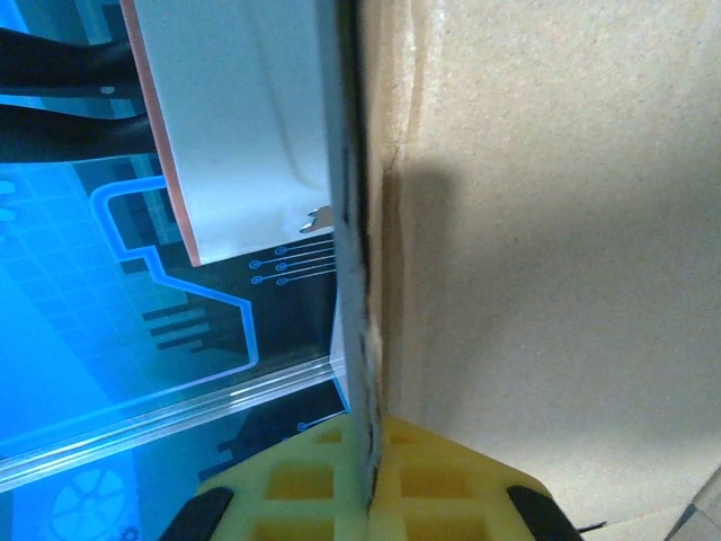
**I want to know how far the blue back wall seen at <101, 316> is from the camera.**
604 millimeters

**I want to know how far pixel <225, 399> is from the camera.**
891 millimeters

**I want to know how far pixel <76, 231> is from the camera.**
489 millimeters

**I want to know how far pixel <239, 338> is from the camera.**
777 millimeters

**I want to know how far pixel <543, 100> is from the camera.**
79 millimeters

